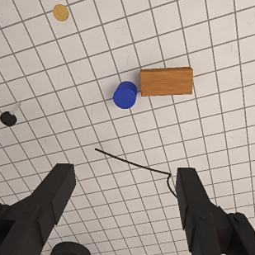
Q: State whether the coin appears left or right of the gripper.
A: left
Q: Quick check: fingertips to the cylinder, along the approach axis, how far, in millimetres?
A: 149
Q: Do you know how far the fingertips are from the block, in millimetres?
A: 167
